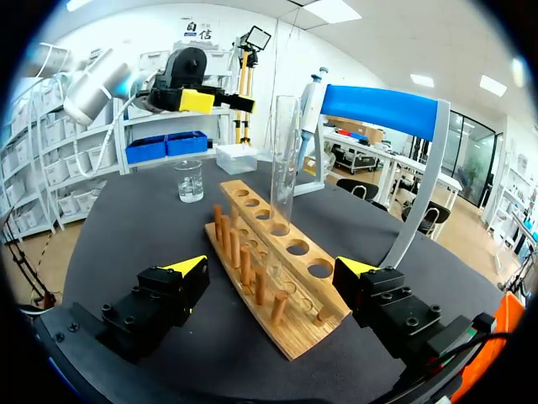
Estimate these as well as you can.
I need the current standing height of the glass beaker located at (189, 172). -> 8.0 centimetres.
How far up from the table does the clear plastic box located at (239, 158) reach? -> 6.6 centimetres.
